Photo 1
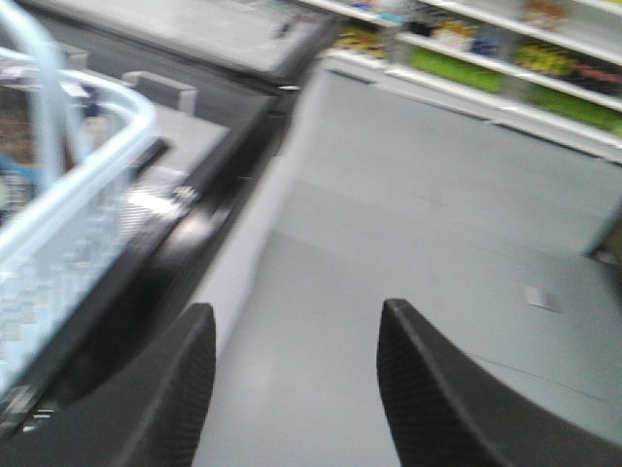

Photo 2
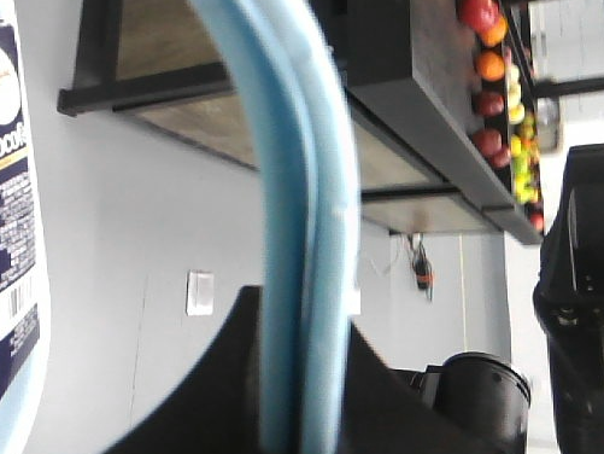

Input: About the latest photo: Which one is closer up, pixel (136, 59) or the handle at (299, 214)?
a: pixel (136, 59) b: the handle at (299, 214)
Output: b
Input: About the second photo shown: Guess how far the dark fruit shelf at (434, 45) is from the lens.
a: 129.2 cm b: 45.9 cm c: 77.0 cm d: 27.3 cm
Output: a
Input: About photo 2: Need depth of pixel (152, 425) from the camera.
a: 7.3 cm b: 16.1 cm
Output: a
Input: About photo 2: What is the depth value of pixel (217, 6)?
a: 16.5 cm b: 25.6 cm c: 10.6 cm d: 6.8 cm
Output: d
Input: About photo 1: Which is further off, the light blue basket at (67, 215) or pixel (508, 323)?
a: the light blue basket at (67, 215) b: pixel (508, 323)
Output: b
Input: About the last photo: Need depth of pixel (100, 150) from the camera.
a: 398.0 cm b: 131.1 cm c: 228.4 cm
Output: b
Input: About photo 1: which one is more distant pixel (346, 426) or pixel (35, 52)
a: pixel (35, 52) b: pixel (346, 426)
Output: b
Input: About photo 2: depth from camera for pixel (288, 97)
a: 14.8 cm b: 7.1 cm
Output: b
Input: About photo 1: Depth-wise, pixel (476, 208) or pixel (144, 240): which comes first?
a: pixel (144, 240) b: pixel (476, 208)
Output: a
